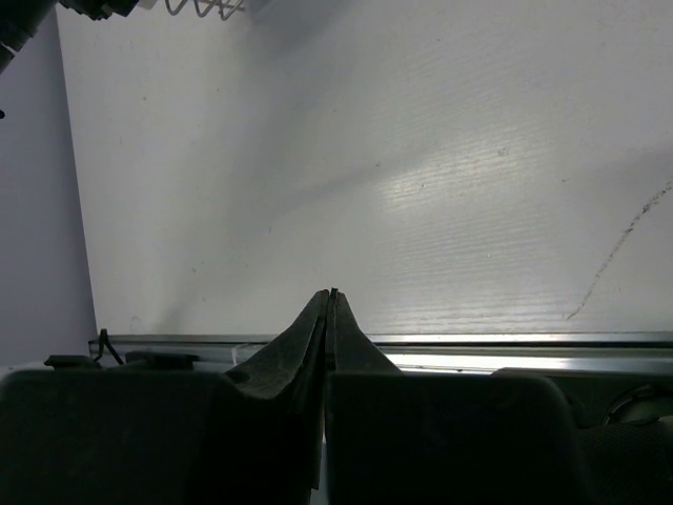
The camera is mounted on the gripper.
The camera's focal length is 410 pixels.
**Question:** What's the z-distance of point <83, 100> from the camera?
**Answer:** approximately 0.750 m

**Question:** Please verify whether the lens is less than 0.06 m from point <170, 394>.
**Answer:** yes

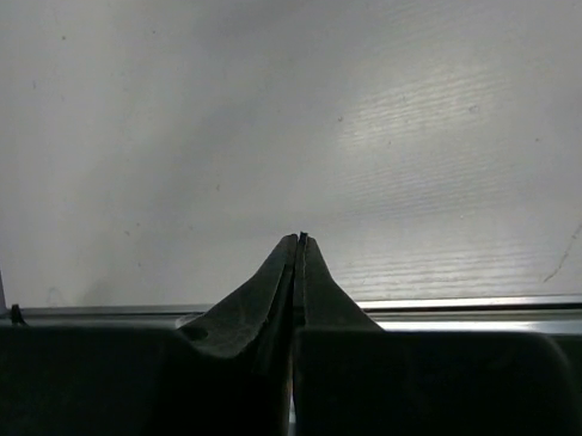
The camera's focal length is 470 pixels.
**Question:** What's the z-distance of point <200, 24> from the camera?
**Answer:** approximately 0.429 m

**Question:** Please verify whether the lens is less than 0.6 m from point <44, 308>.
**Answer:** no

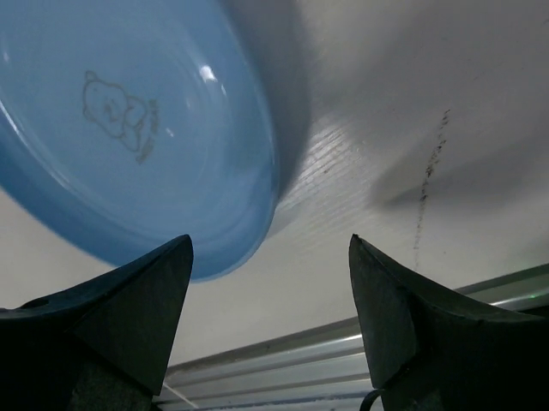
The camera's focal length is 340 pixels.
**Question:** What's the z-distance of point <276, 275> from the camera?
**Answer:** approximately 0.214 m

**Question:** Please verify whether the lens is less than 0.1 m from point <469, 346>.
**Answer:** yes

